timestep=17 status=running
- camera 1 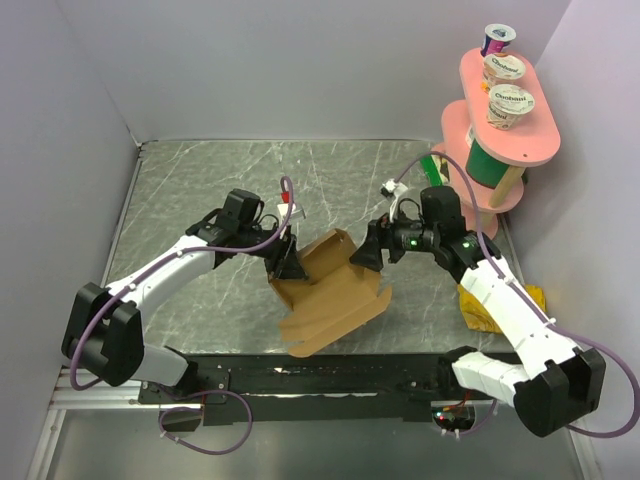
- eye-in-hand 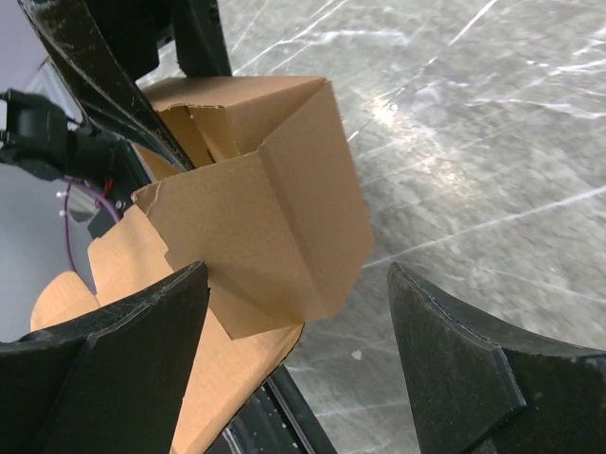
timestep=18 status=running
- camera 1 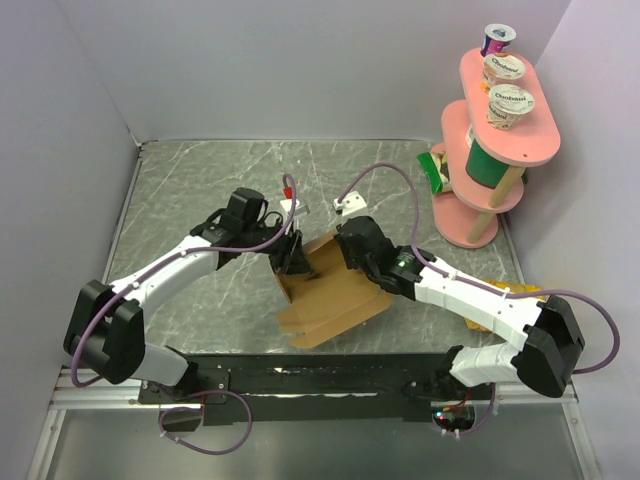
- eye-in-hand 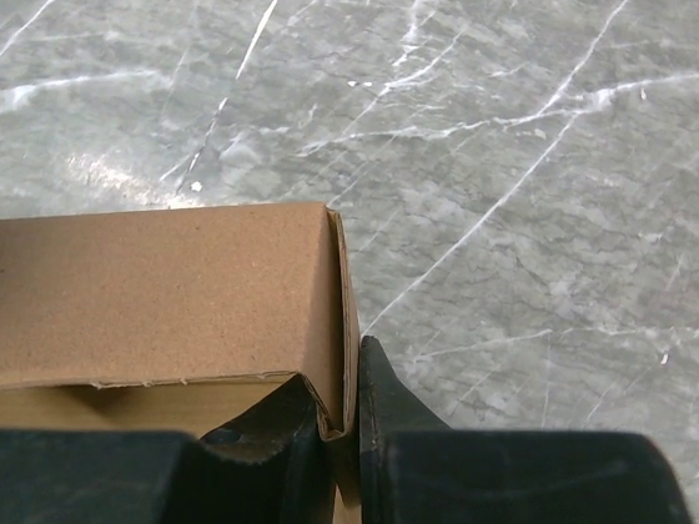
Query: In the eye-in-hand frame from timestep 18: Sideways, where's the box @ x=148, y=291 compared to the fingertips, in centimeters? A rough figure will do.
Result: left by 4 centimeters
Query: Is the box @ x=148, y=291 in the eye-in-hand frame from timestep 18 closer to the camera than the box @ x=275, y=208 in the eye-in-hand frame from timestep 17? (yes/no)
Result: yes
